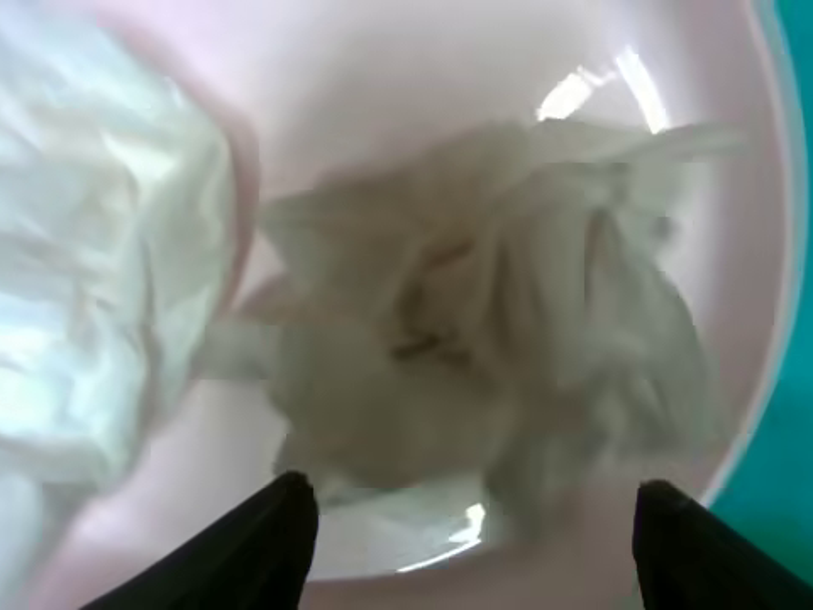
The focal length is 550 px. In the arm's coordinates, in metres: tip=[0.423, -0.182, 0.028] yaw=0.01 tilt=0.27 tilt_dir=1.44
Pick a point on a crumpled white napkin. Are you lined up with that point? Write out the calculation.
Crumpled white napkin: pixel (510, 322)
Where the gripper would land: (468, 443)
Gap right in the picture ≈ 0.008 m
Gap up in the picture ≈ 0.027 m
Picture right, in the arm's axes = (cos(yaw), sin(yaw)) = (cos(0.01), sin(0.01)) = (1.000, 0.010)
Picture up, in the arm's axes = (-sin(yaw), cos(yaw)) = (-0.010, 1.000)
Move = gap right · picture right + gap up · picture up = 0.008 · (1.000, 0.010) + 0.027 · (-0.010, 1.000) = (0.008, 0.027) m
New position = tip + move = (0.423, -0.182) + (0.008, 0.027) = (0.431, -0.155) m
Distance to move = √(0.008² + 0.027²) = 0.028 m
Lined up (within 0.02 m)? 0.028 ≥ 0.02, so no
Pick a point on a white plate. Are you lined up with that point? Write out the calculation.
White plate: pixel (441, 68)
Where the gripper would land: (468, 443)
Gap right in the picture ≈ -0.006 m
Gap up in the picture ≈ 0.077 m
Picture right, in the arm's axes = (cos(yaw), sin(yaw)) = (cos(0.01), sin(0.01)) = (1.000, 0.010)
Picture up, in the arm's axes = (-sin(yaw), cos(yaw)) = (-0.010, 1.000)
Move = gap right · picture right + gap up · picture up = -0.006 · (1.000, 0.010) + 0.077 · (-0.010, 1.000) = (-0.007, 0.077) m
New position = tip + move = (0.423, -0.182) + (-0.007, 0.077) = (0.416, -0.105) m
Distance to move = √((-0.007)² + 0.077²) = 0.077 m
Lined up (within 0.02 m)? 0.077 ≥ 0.02, so no
